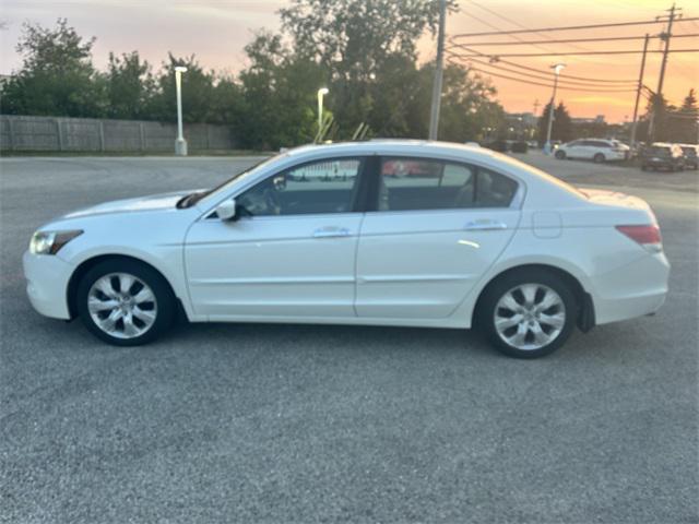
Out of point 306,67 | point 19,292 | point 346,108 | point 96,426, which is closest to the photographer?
point 96,426

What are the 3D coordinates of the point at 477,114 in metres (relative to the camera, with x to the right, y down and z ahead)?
(12.71, -14.66, 53.94)

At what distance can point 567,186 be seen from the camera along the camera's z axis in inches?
170

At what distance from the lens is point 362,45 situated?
51.6 metres

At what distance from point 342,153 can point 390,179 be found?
42 centimetres

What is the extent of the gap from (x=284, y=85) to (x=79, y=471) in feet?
133

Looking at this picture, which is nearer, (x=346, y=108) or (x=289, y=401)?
(x=289, y=401)

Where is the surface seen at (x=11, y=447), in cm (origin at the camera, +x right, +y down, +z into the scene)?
(-180, 98, 289)

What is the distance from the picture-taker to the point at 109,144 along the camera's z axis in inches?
1305

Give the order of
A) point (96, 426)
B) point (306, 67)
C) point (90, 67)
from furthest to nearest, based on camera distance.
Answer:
1. point (306, 67)
2. point (90, 67)
3. point (96, 426)

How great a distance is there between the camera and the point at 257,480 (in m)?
2.67

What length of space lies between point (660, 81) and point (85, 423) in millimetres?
44723

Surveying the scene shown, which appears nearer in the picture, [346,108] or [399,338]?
[399,338]

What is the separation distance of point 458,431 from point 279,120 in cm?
3904

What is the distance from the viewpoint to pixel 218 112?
131 ft

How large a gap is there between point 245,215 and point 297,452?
183 cm

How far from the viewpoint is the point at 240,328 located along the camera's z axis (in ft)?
15.2

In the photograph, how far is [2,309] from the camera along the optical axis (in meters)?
4.93

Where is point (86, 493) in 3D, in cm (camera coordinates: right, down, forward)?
(-123, 109, 255)

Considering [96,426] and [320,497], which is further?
[96,426]

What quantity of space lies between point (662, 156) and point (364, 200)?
3299 cm

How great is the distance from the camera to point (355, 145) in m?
4.18

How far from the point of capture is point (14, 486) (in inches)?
102
